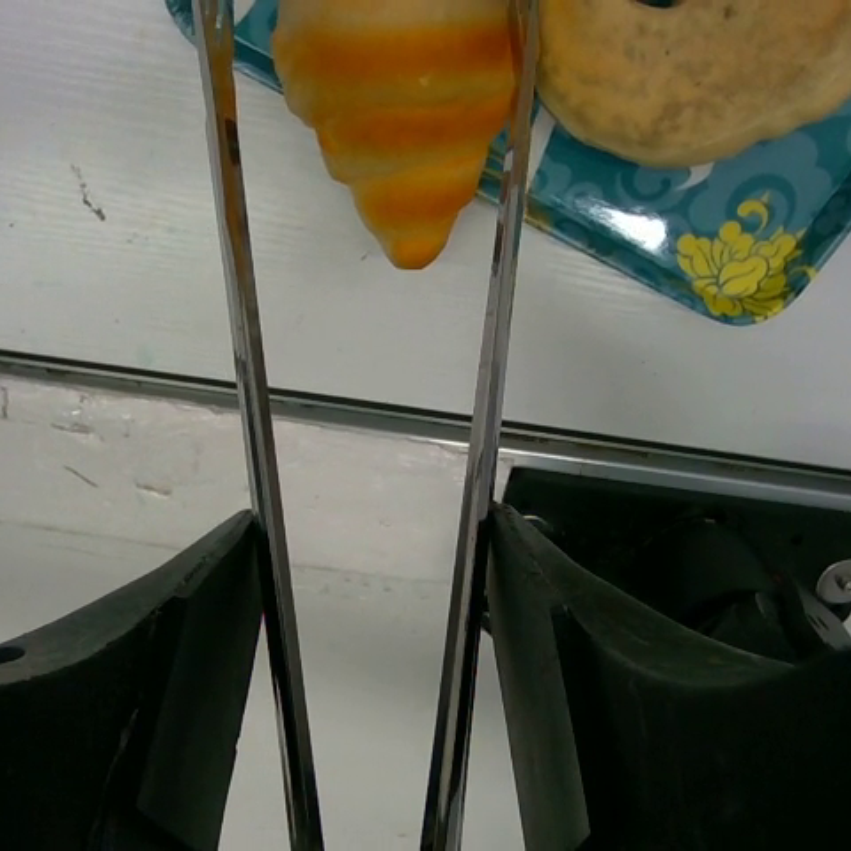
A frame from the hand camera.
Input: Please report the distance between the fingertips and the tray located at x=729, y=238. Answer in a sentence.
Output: The gap between the jaw tips and the tray is about 21.3 cm.
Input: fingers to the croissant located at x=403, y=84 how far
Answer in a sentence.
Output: The croissant located at x=403, y=84 sits 13.2 cm from the gripper's fingertips.
